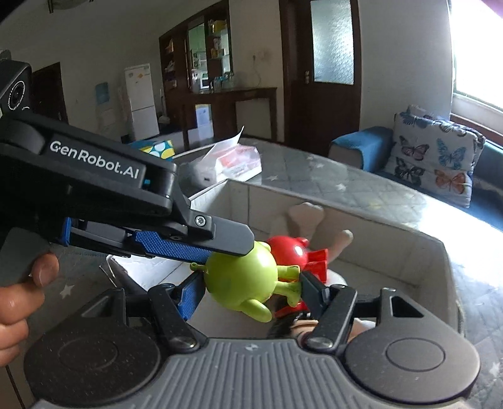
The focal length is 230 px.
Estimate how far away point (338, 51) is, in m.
1.754
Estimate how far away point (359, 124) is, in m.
1.685
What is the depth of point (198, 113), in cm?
351.8
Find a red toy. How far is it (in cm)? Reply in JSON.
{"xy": [287, 250], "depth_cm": 18.8}
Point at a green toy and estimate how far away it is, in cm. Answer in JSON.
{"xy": [240, 283], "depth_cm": 13.1}
